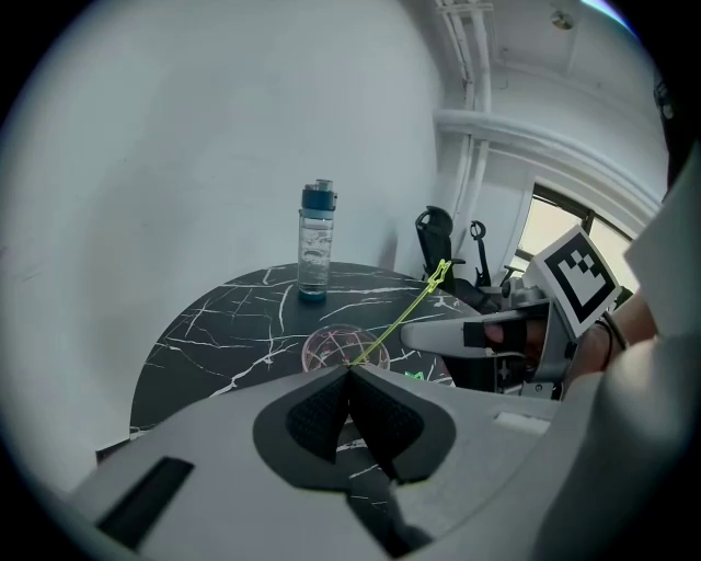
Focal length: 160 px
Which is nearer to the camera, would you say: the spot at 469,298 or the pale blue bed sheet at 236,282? not in frame
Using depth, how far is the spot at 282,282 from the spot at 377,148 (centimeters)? 96
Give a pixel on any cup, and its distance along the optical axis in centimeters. 340,348, 22 centimeters
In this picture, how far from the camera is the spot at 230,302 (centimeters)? 33
